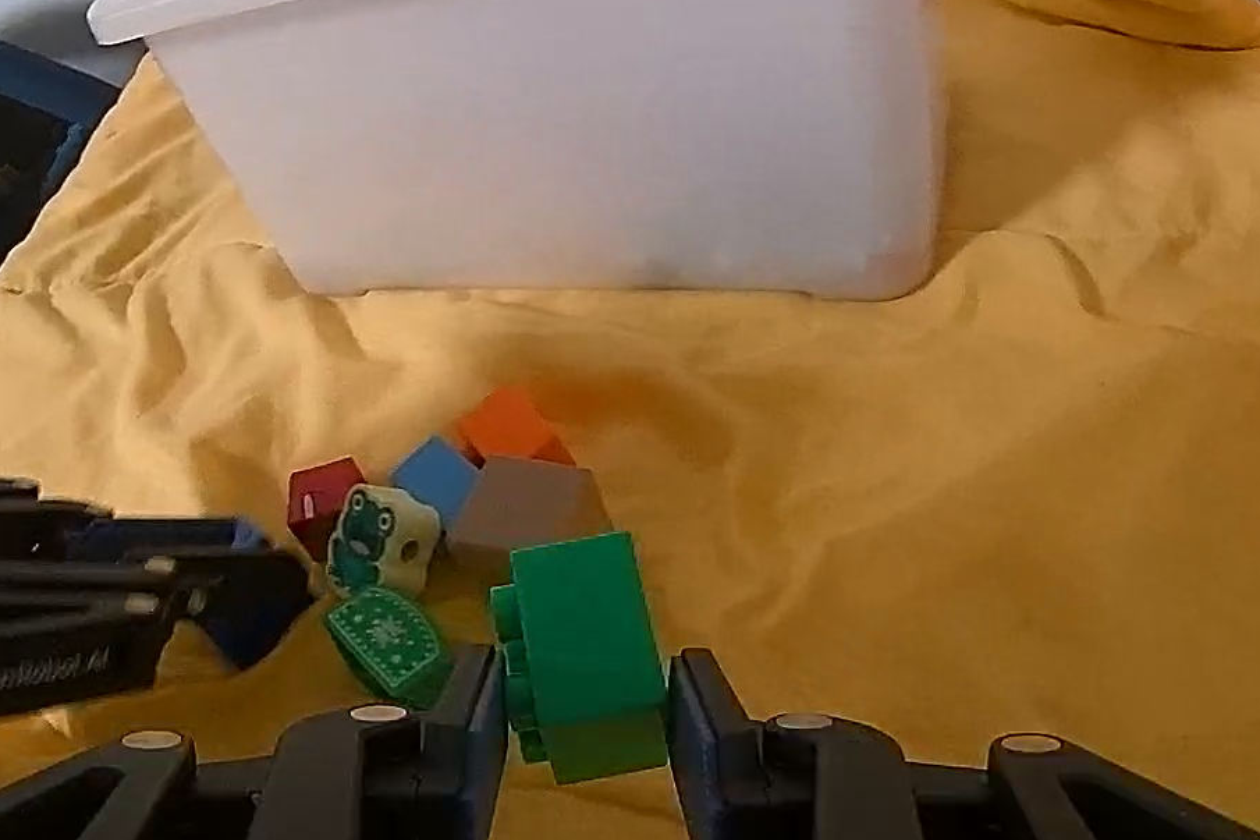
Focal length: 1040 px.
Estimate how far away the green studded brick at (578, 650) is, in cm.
14.4
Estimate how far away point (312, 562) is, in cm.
30.0
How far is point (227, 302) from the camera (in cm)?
40.2
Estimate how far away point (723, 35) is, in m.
0.253
